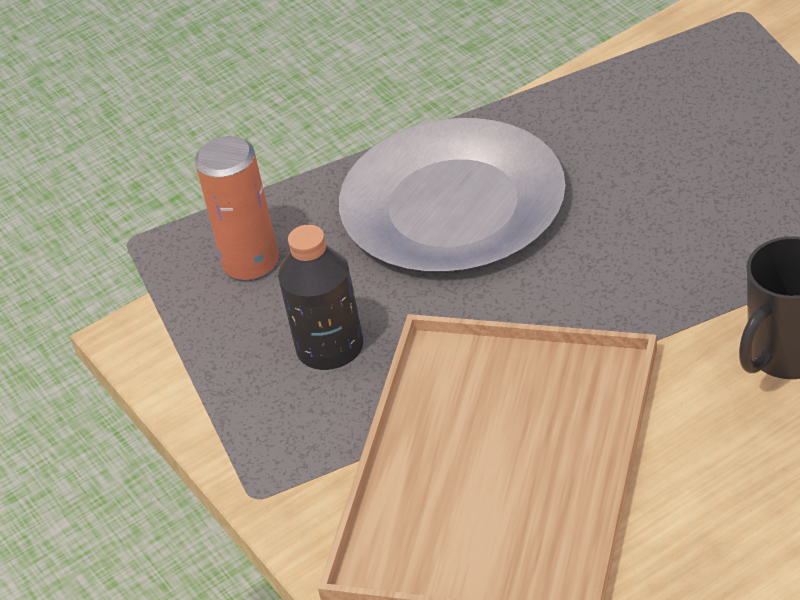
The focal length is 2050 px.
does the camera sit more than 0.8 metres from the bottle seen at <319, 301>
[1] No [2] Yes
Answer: 2
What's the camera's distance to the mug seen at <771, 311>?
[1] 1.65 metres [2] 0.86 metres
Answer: 1
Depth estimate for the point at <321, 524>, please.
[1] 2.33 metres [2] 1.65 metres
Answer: 2
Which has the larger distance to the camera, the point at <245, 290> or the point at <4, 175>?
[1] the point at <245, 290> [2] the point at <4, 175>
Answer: 2
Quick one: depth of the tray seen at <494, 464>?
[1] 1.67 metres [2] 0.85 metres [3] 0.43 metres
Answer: 1
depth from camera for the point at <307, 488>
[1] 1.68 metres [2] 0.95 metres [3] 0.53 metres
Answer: 1
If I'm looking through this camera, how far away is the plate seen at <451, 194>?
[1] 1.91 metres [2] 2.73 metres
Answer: 1
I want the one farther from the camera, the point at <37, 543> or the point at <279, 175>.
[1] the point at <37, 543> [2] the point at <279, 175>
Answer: 2
